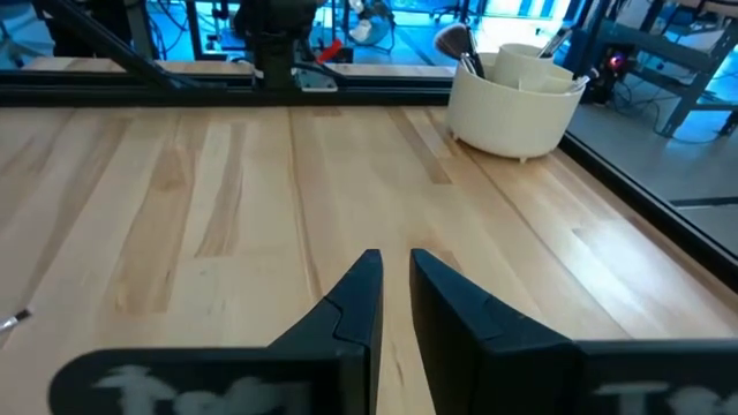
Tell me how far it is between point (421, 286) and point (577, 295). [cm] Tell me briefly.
Straight-line distance, point (421, 286) to point (577, 295): 26.1 centimeters.
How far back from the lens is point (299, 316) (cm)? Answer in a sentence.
Point (299, 316) is at a depth of 25.7 centimeters.
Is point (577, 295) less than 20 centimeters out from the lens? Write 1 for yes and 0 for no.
0
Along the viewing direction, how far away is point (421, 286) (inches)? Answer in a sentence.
The camera is separated from point (421, 286) by 3.6 inches.
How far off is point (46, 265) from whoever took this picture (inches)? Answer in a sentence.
Point (46, 265) has a depth from the camera of 10.6 inches.
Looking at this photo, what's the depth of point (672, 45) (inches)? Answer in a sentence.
Point (672, 45) lies at roughly 102.7 inches from the camera.
